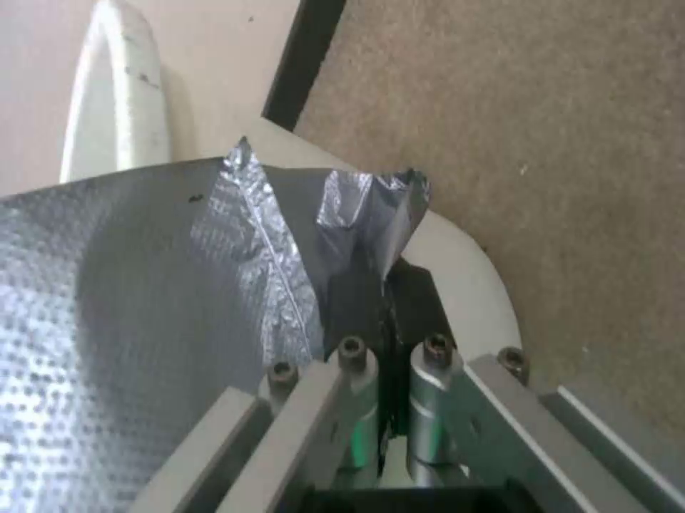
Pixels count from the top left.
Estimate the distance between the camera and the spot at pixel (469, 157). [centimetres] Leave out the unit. 30.4
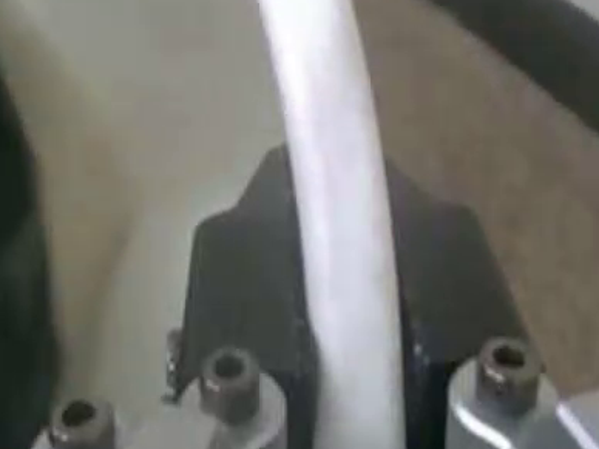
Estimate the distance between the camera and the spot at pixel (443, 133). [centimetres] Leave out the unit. 37.9
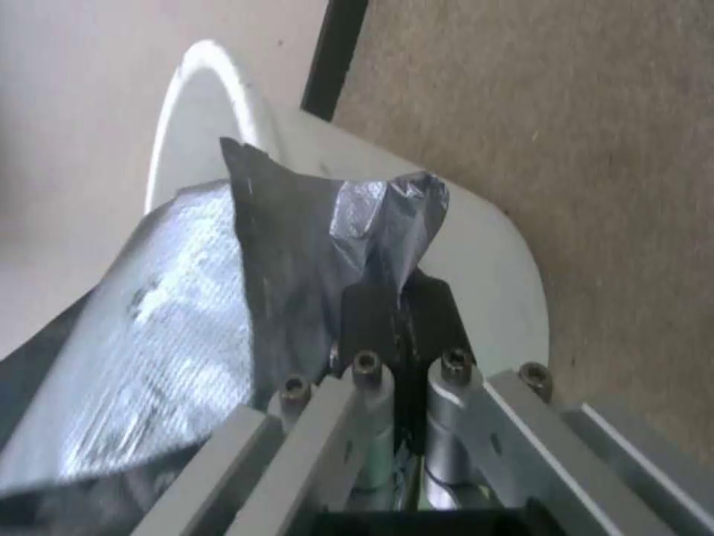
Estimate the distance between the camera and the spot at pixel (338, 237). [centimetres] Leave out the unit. 14.0
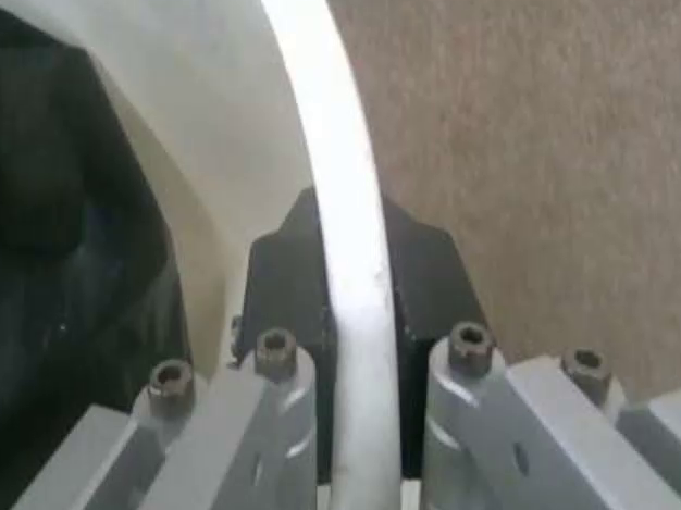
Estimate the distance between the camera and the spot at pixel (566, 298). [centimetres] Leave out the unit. 37.7
